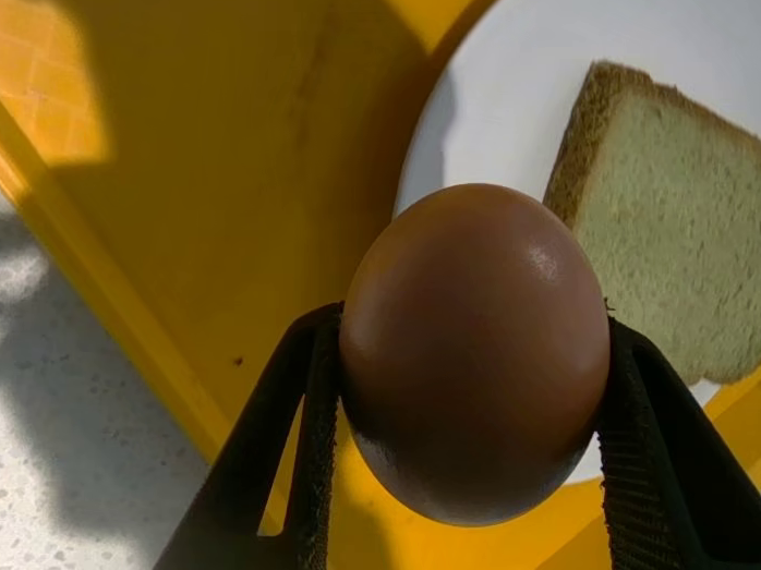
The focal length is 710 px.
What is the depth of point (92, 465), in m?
0.215
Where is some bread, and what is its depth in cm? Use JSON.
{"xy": [681, 204], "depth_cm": 25.6}
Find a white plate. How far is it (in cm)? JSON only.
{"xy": [700, 29], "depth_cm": 24.5}
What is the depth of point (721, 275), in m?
0.279
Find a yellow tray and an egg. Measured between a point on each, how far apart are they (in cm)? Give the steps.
Yellow tray: at (182, 111), depth ~ 18.7 cm
Egg: at (472, 322), depth ~ 9.8 cm
Offset across the image ~ 9.2 cm
Depth offset = 18.7 - 9.8 = 8.9 cm
Total distance = sqrt(offset across the image**2 + depth offset**2) = sqrt(9.2**2 + 8.9**2) = 12.8 cm
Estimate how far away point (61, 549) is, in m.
0.221
